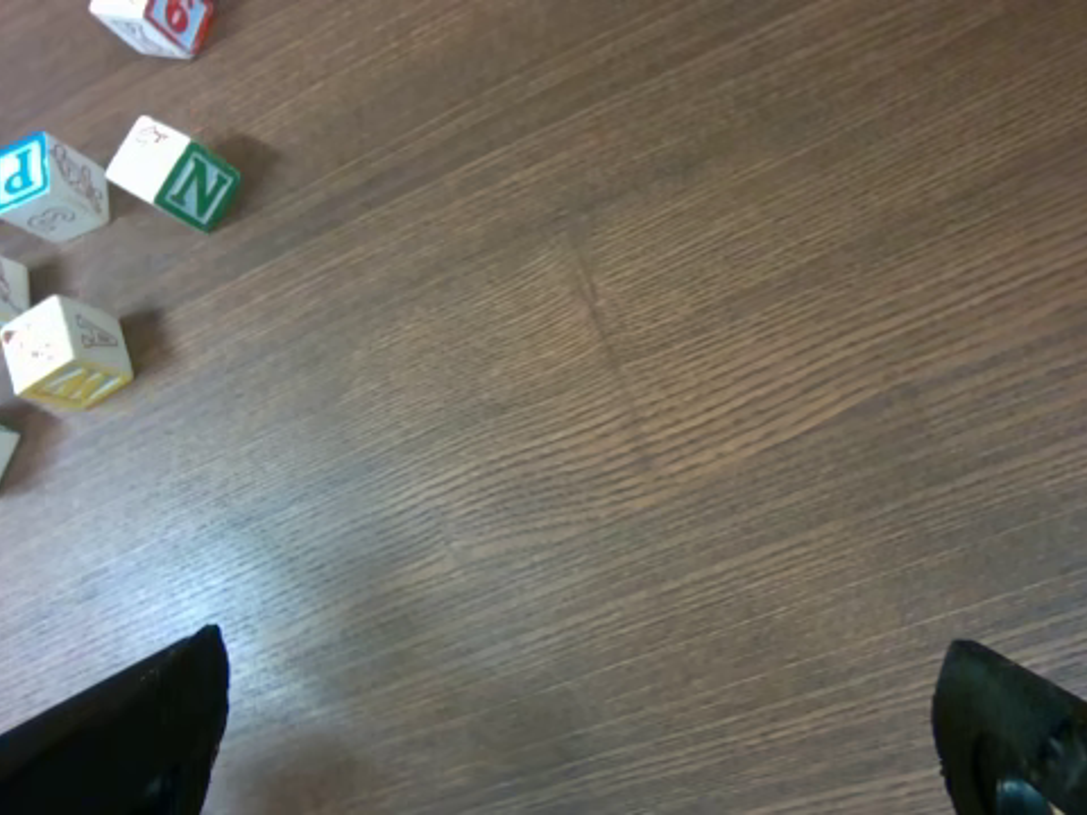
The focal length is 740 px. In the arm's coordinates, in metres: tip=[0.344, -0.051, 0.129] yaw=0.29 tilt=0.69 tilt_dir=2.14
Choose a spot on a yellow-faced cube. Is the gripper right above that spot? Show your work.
Yellow-faced cube: at (69, 361)
Where the gripper would land: (681, 618)
Error right in the image: about -0.227 m
Error up in the image: about 0.090 m
Image right, in the arm's axes = (cos(yaw), sin(yaw)) = (cos(0.29), sin(0.29)) = (0.958, 0.286)
Image up, in the arm's axes = (-sin(yaw), cos(yaw)) = (-0.286, 0.958)
Move = error right * image right + error up * image up = -0.227 * (0.958, 0.286) + 0.090 * (-0.286, 0.958) = (-0.243, 0.021) m
Target = tip + move = (0.344, -0.051) + (-0.243, 0.021) = (0.101, -0.030) m
Distance to move = sqrt((-0.243)^2 + 0.021^2) = 0.244 m
Lined up (within 0.02 m)? 0.244 >= 0.02, so no
